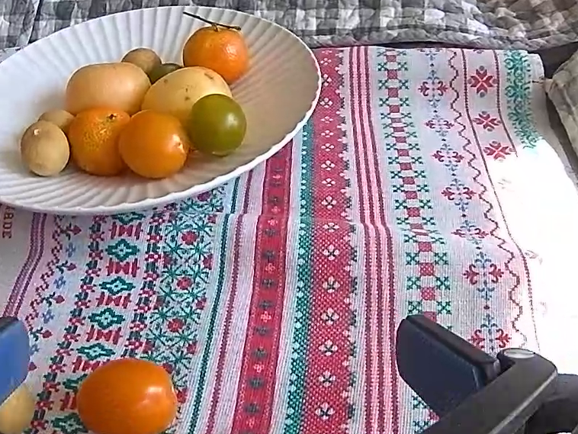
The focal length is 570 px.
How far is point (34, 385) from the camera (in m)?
0.22
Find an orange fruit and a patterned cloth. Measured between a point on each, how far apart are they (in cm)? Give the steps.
Orange fruit: at (95, 130), depth ~ 28.4 cm
Patterned cloth: at (426, 191), depth ~ 27.1 cm
Offset across the image ~ 17.0 cm
Depth offset = 28.4 - 27.1 = 1.3 cm
Straight-line distance = sqrt(offset across the image**2 + depth offset**2) = sqrt(17.0**2 + 1.3**2) = 17.0 cm
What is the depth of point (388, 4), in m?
0.36
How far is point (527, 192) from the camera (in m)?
0.26
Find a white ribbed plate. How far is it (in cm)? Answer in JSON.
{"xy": [277, 91], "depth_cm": 31.1}
